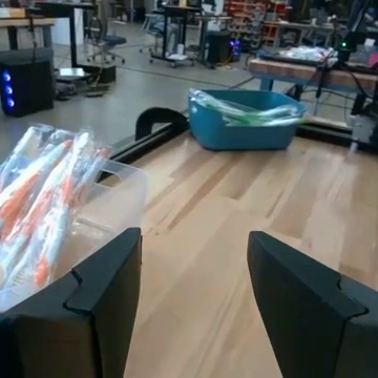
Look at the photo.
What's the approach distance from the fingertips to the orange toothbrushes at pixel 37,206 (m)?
roughly 0.160 metres
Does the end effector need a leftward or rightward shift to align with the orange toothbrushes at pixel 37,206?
left
